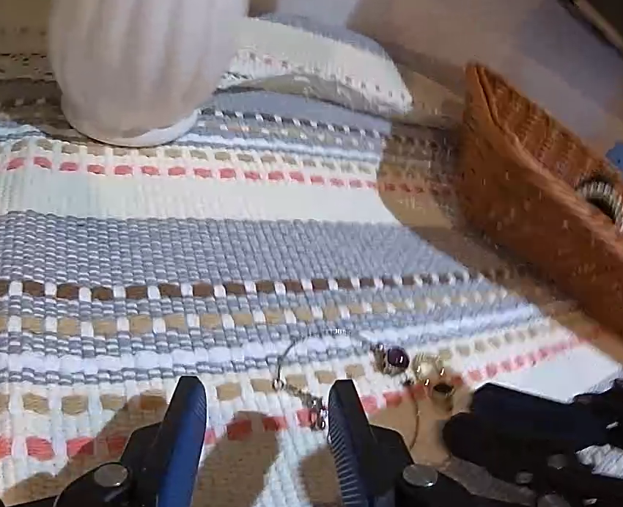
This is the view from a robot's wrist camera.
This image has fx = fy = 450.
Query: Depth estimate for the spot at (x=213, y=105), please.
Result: ~0.253 m
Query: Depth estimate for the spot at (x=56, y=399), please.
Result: ~0.114 m
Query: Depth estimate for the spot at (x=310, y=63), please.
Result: ~0.301 m
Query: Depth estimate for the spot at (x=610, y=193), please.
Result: ~0.279 m
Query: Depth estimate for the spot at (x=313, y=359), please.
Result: ~0.164 m
